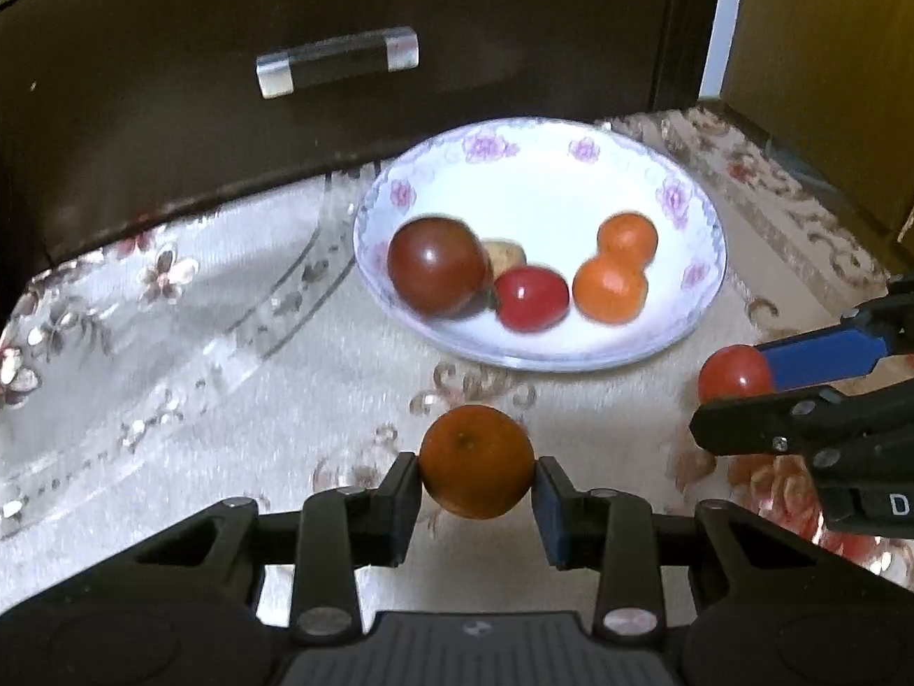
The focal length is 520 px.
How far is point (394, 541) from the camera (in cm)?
10.7
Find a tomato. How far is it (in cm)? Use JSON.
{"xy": [732, 373], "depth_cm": 16.0}
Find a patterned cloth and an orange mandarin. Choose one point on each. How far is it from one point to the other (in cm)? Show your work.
Patterned cloth: pixel (193, 364), depth ≈ 22.8 cm
Orange mandarin: pixel (476, 460), depth ≈ 14.1 cm
Offset across the image ≈ 14.0 cm
Depth offset = 22.8 - 14.1 = 8.7 cm
Distance = √(offset across the image² + depth offset²) = √(14.0² + 8.7²) = 16.5 cm
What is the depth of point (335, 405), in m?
0.217
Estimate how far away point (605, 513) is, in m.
0.108
